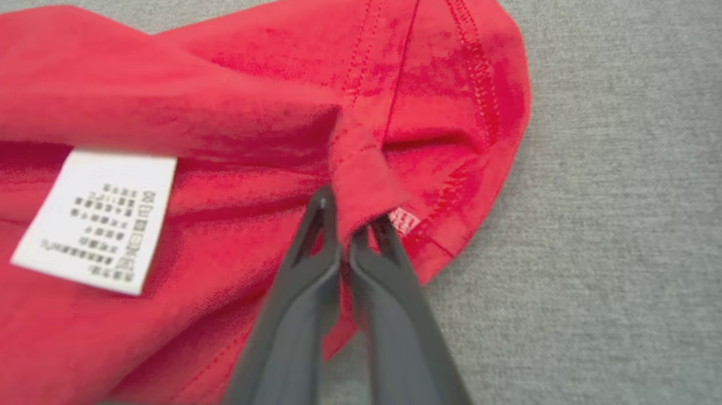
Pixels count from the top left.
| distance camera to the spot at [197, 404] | 12 cm |
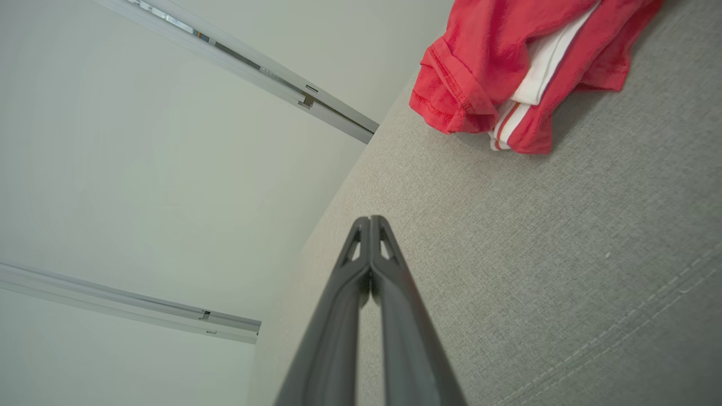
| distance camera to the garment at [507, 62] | 19 cm |
